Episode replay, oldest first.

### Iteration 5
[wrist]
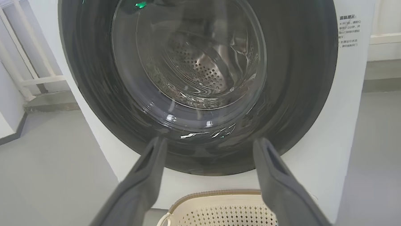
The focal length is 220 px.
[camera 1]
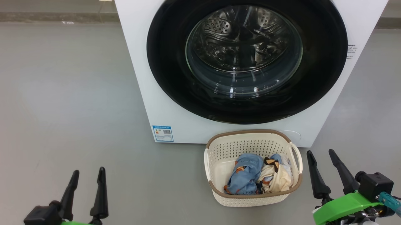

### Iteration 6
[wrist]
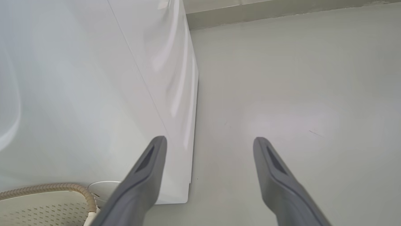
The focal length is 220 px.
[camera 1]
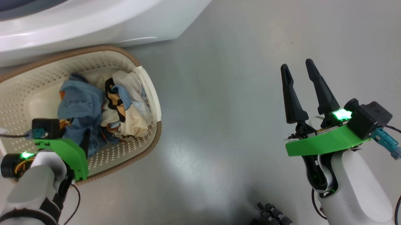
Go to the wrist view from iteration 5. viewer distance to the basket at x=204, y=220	561mm
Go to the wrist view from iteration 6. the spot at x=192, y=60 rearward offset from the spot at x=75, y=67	442mm
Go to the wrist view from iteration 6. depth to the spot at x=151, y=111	274mm
